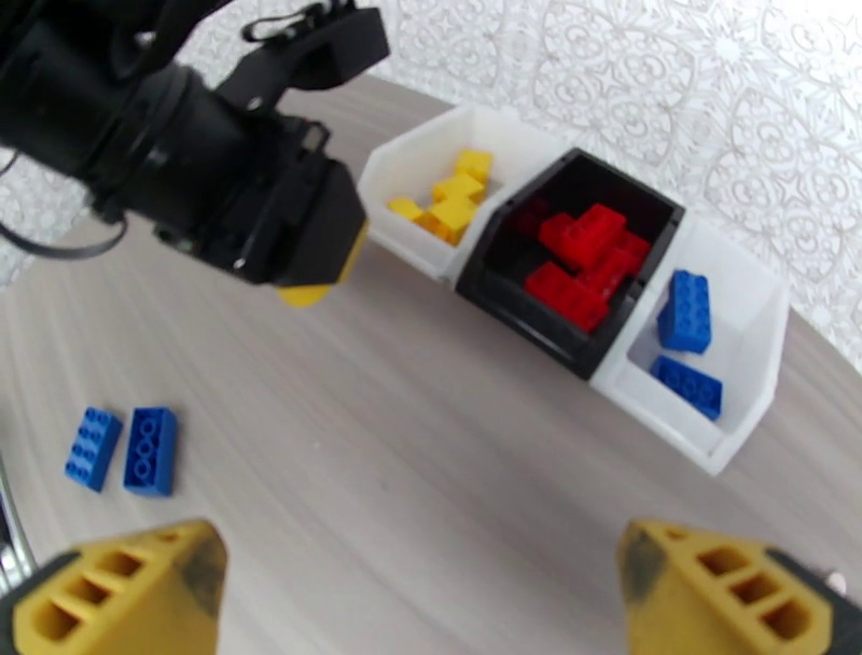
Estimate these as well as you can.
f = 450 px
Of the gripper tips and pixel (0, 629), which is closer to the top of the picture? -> The gripper tips
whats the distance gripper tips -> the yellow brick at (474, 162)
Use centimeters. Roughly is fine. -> 40 cm
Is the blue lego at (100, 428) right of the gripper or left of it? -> Left
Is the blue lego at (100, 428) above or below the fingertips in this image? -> Above
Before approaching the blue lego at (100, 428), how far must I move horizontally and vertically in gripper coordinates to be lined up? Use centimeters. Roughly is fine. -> Left by 25 cm; down by 10 cm
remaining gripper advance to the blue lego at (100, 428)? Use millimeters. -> 147 mm
